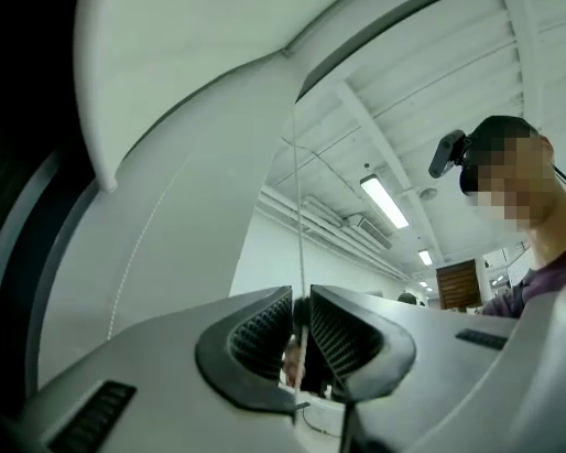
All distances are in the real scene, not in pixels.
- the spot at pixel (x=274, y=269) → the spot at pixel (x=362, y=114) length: 1.9 m.
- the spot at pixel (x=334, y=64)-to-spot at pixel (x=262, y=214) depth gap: 1.4 m.
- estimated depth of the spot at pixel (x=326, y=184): 1.9 m.
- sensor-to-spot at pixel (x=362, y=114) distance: 1.0 m.
